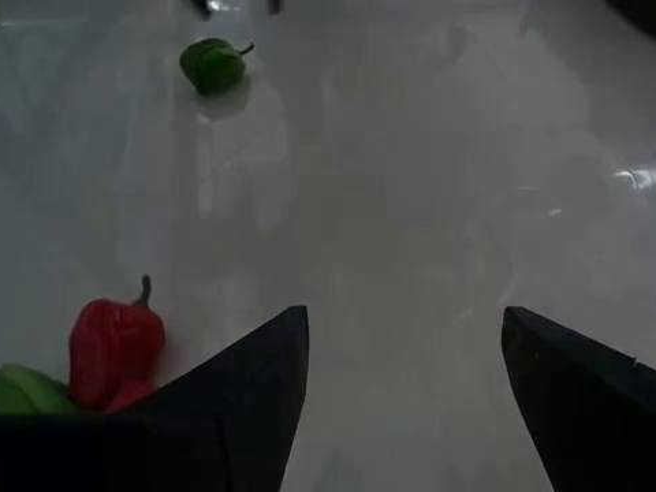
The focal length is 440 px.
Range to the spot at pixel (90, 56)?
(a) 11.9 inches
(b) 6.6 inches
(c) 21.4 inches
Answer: a
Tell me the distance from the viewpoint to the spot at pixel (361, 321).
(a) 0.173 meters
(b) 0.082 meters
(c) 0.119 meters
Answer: a
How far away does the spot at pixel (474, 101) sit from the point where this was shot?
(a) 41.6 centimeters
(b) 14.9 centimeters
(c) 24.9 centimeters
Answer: c
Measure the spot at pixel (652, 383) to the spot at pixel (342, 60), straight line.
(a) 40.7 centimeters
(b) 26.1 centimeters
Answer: b
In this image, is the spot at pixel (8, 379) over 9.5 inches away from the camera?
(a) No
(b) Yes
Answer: a
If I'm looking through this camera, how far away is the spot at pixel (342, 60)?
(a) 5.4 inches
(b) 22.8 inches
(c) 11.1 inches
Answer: c
